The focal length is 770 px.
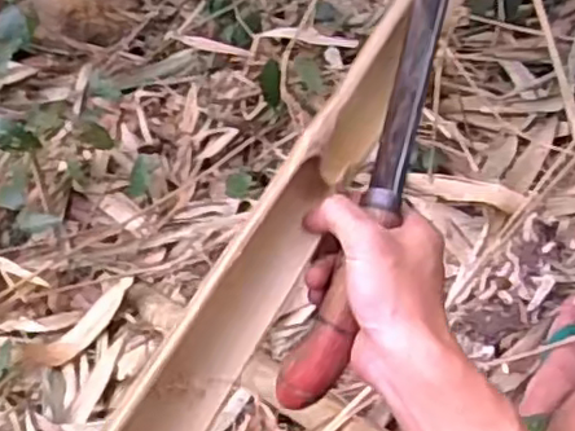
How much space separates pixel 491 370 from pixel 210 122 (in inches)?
26.03

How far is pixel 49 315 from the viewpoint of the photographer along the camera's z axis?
3.921 feet

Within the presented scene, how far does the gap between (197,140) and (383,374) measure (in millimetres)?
962

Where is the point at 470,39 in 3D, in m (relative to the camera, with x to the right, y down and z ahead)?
(0.327, -0.314, 1.360)

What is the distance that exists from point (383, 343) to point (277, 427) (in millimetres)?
532

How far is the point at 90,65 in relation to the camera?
5.008 feet

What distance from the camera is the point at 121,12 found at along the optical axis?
1.758m

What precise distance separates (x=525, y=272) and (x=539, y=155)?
204 millimetres

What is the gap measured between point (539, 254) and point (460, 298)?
0.409 ft

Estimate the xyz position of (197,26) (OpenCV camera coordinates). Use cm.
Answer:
(-18.6, -39.4, 162.7)

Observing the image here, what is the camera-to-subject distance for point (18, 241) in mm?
1268

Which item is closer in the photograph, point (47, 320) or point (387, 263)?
point (387, 263)

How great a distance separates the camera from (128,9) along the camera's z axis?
1.778 metres

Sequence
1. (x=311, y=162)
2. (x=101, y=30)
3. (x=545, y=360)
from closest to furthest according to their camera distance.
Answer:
(x=311, y=162) → (x=545, y=360) → (x=101, y=30)

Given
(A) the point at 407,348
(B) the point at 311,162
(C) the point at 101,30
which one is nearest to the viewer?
(A) the point at 407,348

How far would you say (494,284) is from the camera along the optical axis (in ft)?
3.321

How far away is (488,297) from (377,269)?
24.65 inches

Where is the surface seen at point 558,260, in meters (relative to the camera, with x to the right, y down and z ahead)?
(0.370, 0.062, 1.030)

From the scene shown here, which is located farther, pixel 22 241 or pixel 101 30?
pixel 101 30

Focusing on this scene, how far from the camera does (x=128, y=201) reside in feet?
4.174

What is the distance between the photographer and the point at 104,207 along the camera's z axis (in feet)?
4.207

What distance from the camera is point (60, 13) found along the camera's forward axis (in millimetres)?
1634

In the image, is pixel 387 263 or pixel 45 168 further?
pixel 45 168
